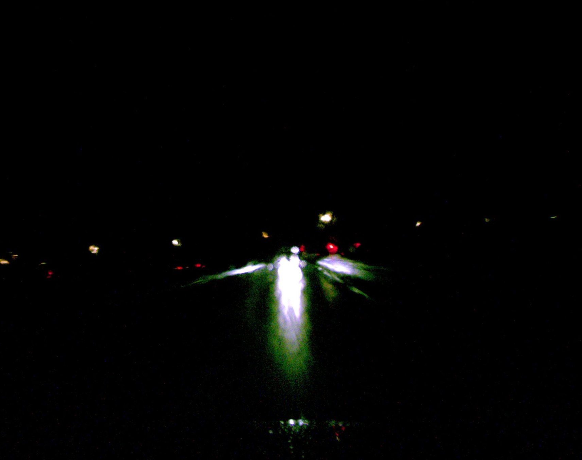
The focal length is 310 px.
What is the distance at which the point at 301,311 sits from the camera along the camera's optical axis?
945 cm

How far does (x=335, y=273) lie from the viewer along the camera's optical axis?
23.9 meters

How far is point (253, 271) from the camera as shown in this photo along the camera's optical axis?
28.3 metres

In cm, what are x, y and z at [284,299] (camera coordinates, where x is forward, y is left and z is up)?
(1210, 25, -273)

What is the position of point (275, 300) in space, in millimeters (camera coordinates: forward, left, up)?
(11555, 561, -2673)

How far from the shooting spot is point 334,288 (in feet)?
50.3

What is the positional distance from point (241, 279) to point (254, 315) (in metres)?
13.6

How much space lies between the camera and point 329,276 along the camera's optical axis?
75.3 feet

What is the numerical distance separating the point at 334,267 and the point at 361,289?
33.8 feet

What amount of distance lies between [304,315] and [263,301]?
2.90m

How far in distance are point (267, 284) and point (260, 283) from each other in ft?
3.33

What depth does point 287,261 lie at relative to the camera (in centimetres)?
4811

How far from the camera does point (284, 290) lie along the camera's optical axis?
15.0m

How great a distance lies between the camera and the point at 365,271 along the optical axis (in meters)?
13.0

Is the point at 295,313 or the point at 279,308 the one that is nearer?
the point at 295,313

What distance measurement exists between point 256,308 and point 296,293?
12.1 feet

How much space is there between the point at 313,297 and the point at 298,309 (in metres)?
2.76

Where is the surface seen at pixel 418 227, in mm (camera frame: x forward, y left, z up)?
(85156, -31845, 184)

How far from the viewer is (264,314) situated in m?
8.90
